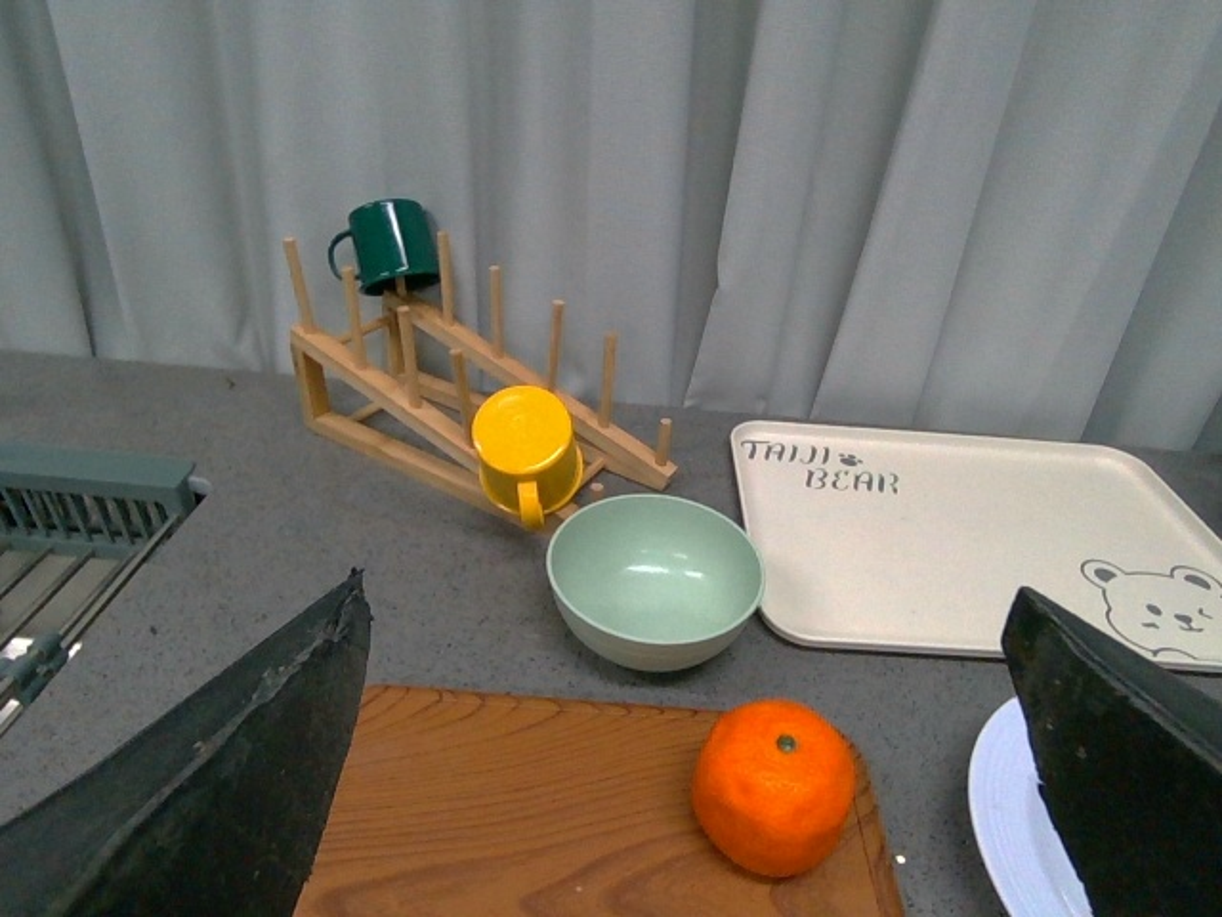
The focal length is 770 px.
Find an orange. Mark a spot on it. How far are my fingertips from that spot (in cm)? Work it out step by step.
Where the fingertips would meet: pixel (687, 608), depth ≈ 10.2 cm
Orange: pixel (774, 786), depth ≈ 32.9 cm
Ahead = object depth - fingertip depth = 32.9 - 10.2 = 22.7 cm
Right of the fingertips ≈ 6.1 cm
Down from the fingertips ≈ 11.9 cm
Distance = √(ahead² + right² + down²) = √(22.7² + 6.1² + 11.9²) = 26.3 cm
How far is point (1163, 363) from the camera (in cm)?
71.8
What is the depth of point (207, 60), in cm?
63.4
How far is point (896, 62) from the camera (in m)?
0.592
